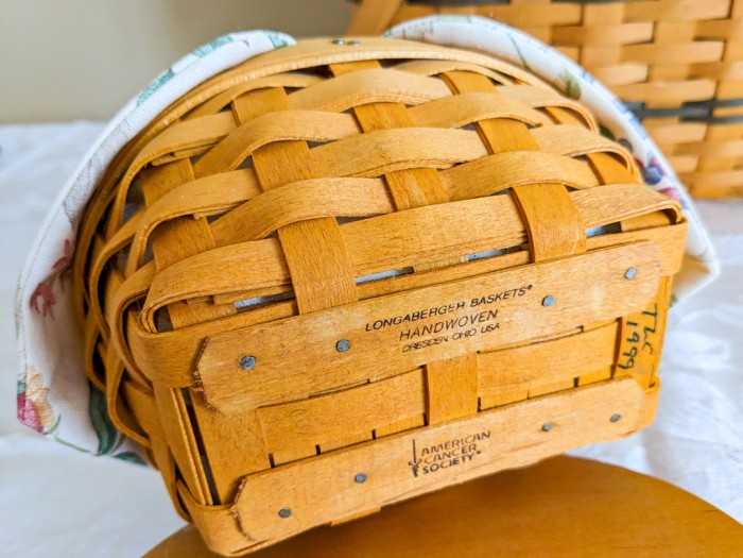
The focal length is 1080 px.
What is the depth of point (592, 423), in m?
0.360
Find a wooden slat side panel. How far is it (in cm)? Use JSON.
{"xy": [428, 332], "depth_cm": 31.9}
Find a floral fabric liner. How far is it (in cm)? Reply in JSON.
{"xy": [52, 244], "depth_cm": 36.9}
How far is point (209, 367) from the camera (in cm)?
30.3
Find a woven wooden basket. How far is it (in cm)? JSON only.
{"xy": [370, 285], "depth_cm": 31.1}
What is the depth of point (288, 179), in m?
0.326
